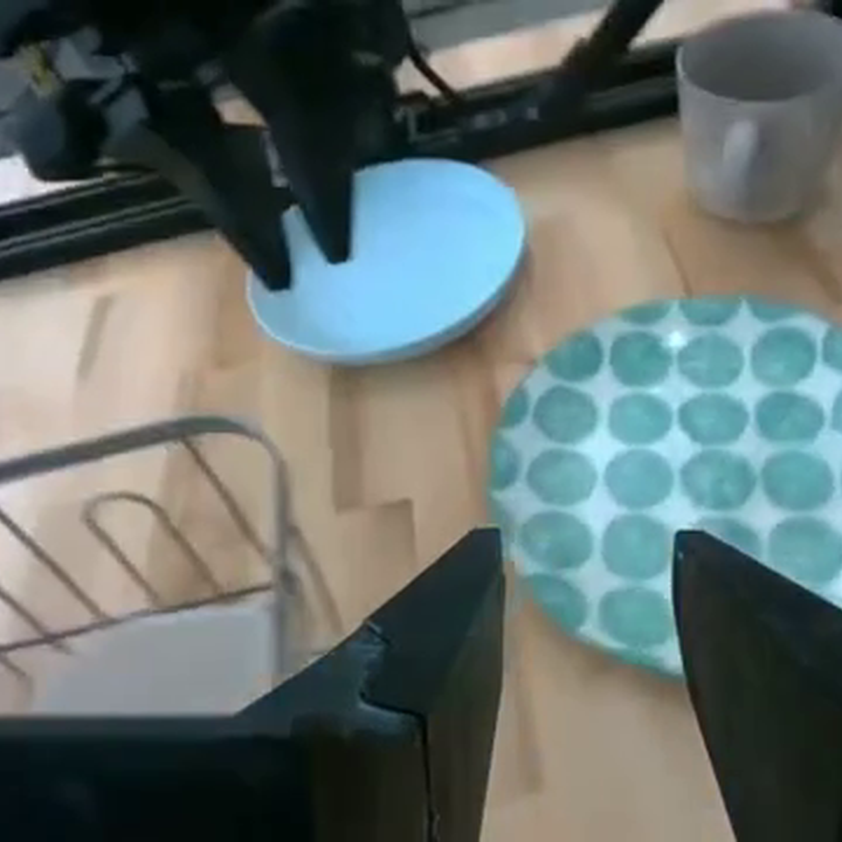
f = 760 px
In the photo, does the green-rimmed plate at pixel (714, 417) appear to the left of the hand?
no
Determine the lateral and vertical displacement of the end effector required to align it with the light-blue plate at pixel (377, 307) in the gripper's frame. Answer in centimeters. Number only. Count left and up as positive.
(10.2, -3.7)
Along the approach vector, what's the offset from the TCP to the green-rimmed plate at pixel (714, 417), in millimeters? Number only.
269
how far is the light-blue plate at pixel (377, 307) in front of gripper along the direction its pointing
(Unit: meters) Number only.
0.380
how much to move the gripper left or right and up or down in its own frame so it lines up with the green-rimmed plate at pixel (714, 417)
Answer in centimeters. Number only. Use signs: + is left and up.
(-8.7, -7.1)
